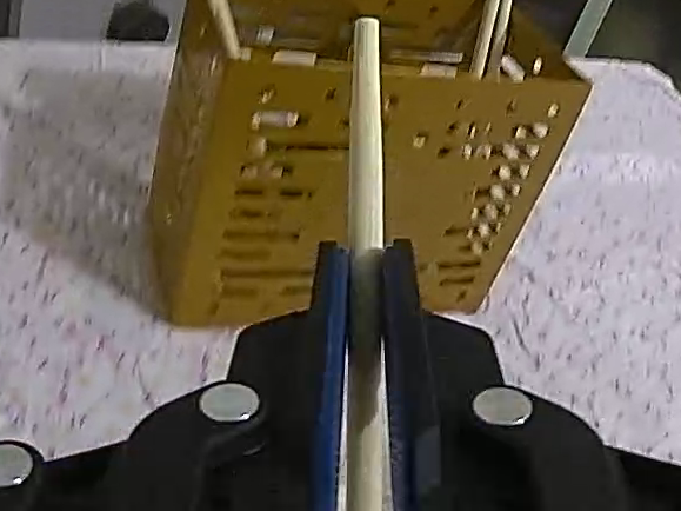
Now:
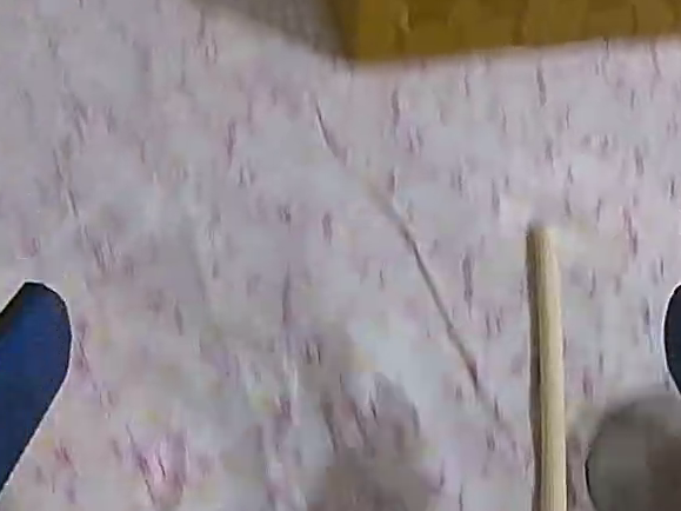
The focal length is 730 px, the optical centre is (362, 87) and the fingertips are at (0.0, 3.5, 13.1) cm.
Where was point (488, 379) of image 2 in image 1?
out of view
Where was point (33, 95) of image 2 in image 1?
out of view
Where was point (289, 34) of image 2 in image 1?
[118, 286]
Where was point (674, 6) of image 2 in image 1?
[462, 287]
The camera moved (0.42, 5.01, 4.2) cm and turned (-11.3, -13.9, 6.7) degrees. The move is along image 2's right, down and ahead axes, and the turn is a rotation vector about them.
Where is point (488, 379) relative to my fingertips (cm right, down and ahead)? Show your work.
Match in image 1: out of view, so can't triangulate
Depth by eye ≈ 17.4 cm
Right of the camera ≈ 3.2 cm
Down from the camera ≈ 7.5 cm
Offset = (right, down, depth) - fingertips = (3.2, 7.5, 17.4) - (0.0, 3.5, 13.1) = (3.2, 4.0, 4.3) cm
If I closed now, would that point be between the fingertips? no
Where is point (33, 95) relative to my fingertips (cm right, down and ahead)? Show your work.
Match in image 1: out of view, so can't triangulate
Depth by eye ≈ 23.3 cm
Right of the camera ≈ -11.3 cm
Down from the camera ≈ 0.3 cm
Offset = (right, down, depth) - fingertips = (-11.3, 0.3, 23.3) - (0.0, 3.5, 13.1) = (-11.3, -3.2, 10.2) cm
If I closed now, would that point be between the fingertips? no
